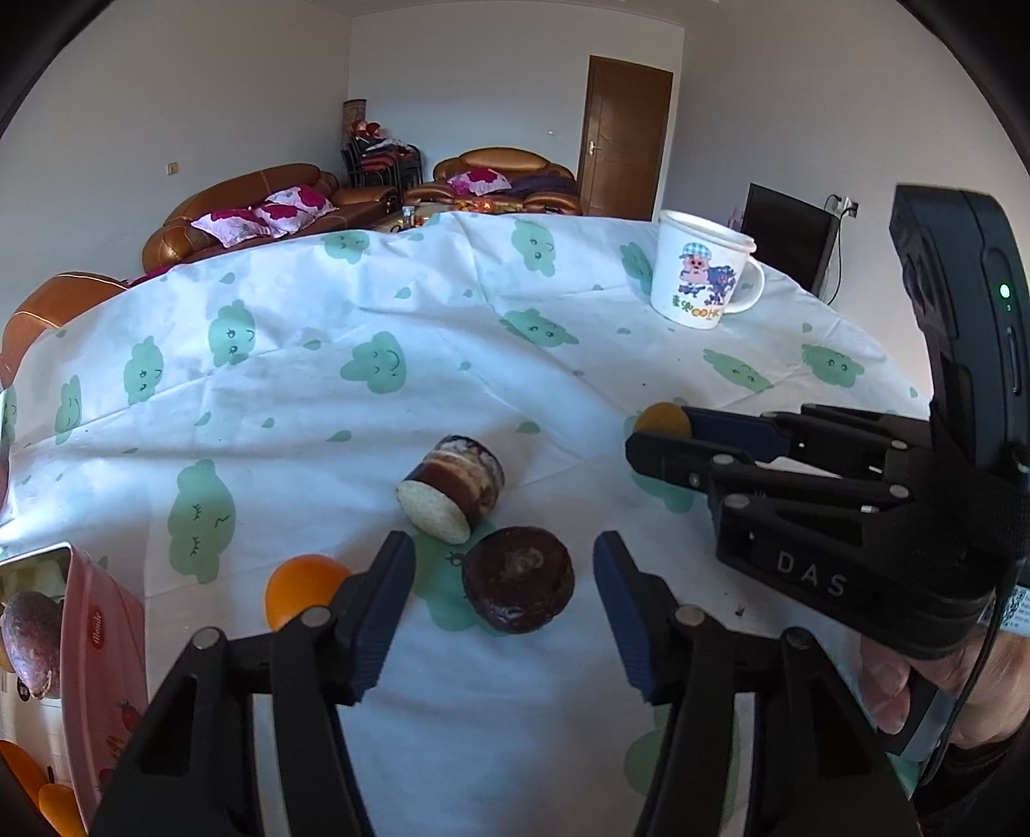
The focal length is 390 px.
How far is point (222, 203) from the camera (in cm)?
172.9
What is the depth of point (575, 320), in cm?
30.9
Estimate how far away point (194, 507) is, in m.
0.151
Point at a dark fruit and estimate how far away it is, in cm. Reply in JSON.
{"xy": [516, 577], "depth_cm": 12.2}
